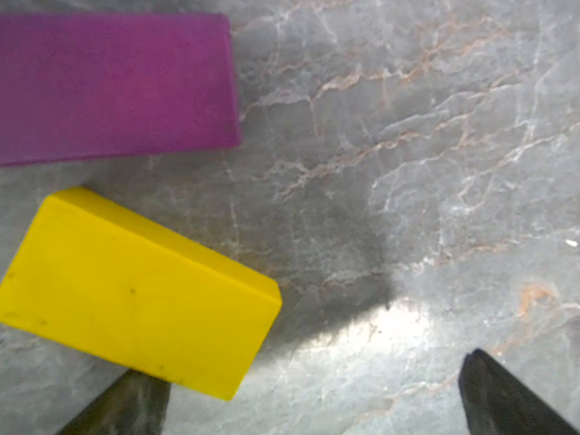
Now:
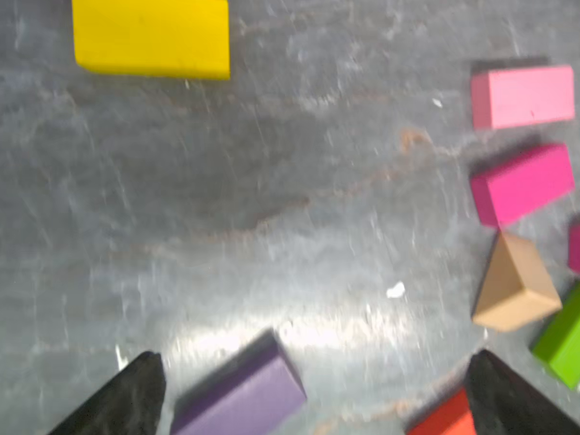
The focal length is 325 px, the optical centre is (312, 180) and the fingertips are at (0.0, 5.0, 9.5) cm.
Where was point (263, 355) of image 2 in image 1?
out of view
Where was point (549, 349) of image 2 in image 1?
out of view
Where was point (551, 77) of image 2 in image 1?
out of view
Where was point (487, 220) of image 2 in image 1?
out of view
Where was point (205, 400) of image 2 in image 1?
out of view
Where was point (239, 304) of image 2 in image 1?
out of view
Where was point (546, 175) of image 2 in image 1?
out of view
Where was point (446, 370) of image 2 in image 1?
out of view
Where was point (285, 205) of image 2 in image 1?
[360, 416]
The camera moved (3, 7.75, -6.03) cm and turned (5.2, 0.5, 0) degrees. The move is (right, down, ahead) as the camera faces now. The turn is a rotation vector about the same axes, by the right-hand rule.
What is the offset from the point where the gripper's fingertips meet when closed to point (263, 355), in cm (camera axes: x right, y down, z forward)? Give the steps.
In image 1: out of view, so can't triangulate
Depth by eye ≈ 16.5 cm
Right of the camera ≈ -2.4 cm
Down from the camera ≈ 8.3 cm
Offset = (right, down, depth) − fingertips = (-2.4, 8.3, 16.5) − (0.0, 5.0, 9.5) = (-2.4, 3.3, 7.0) cm
Would closing now pinch that exact spot? no
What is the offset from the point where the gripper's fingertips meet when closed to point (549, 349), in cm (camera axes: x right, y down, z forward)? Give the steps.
In image 1: out of view, so can't triangulate
Depth by eye ≈ 20.9 cm
Right of the camera ≈ 15.3 cm
Down from the camera ≈ 10.2 cm
Offset = (right, down, depth) − fingertips = (15.3, 10.2, 20.9) − (0.0, 5.0, 9.5) = (15.3, 5.2, 11.4) cm
Would closing now pinch that exact spot? no
